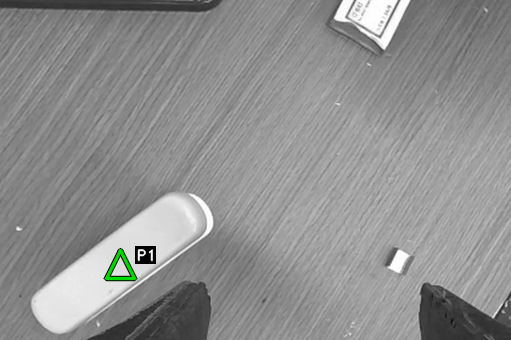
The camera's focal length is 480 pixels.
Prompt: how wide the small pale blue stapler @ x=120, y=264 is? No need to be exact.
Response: Around 3 centimeters.

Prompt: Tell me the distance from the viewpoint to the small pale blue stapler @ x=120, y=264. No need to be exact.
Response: Around 24 centimeters.

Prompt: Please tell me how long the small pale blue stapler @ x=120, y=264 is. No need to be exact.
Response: Around 11 centimeters.

